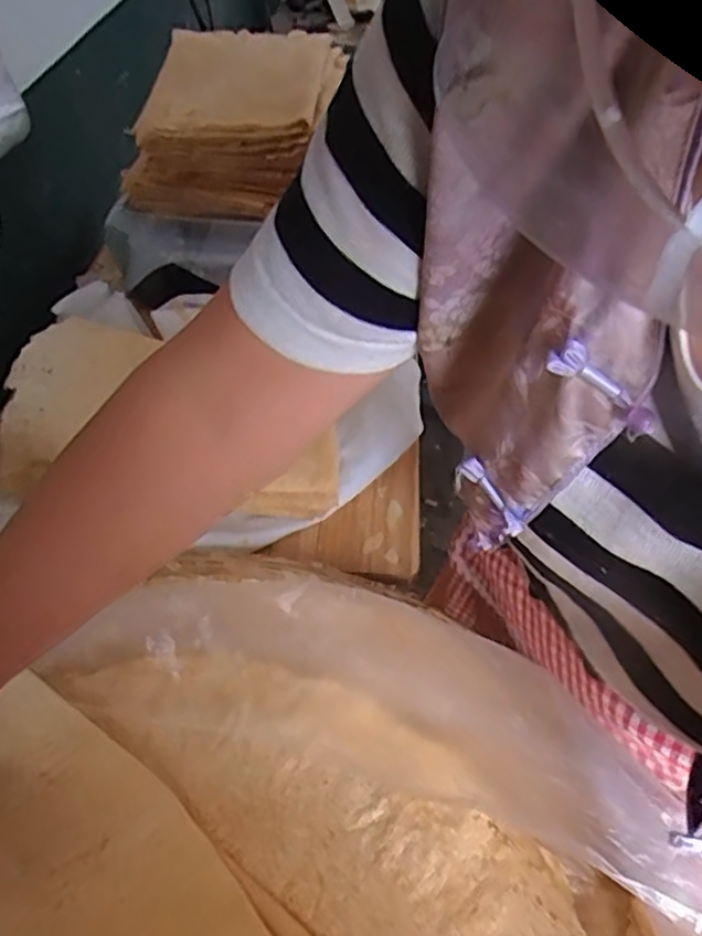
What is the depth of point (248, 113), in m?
0.765
